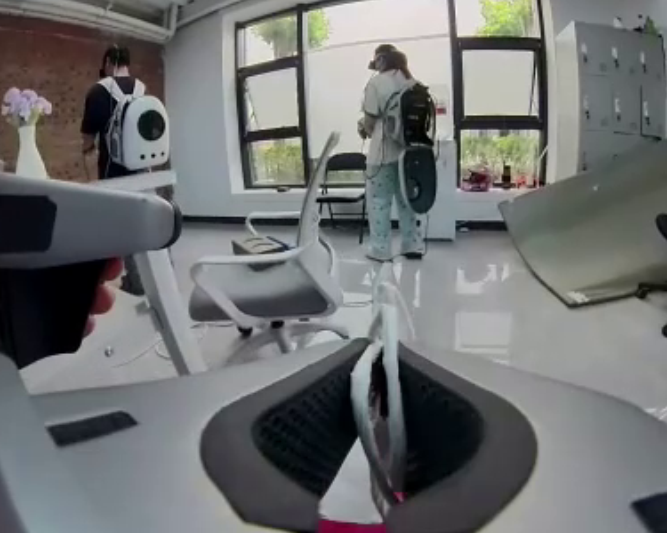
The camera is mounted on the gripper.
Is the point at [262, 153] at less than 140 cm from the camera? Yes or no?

No.

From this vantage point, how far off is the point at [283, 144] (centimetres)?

302.0

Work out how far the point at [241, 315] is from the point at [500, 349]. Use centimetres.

97.8

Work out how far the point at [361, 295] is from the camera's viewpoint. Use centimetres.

155.1

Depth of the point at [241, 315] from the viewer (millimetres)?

797

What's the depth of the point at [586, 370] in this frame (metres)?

0.746

